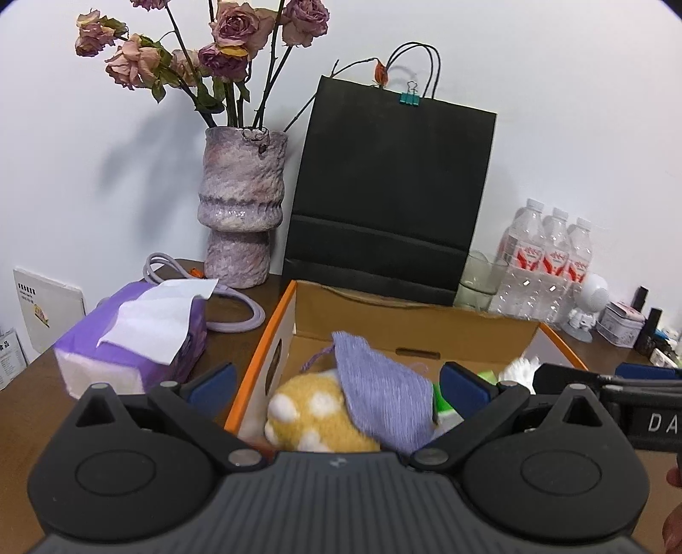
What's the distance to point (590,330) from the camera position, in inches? Around 22.4 inches.
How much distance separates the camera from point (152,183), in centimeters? Around 53.9 centimeters.
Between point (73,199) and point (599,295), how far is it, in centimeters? Around 119.8 centimeters.
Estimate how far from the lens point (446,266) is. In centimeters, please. Around 43.6 centimeters.
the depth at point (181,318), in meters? Around 0.237 meters.
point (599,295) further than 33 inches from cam No.
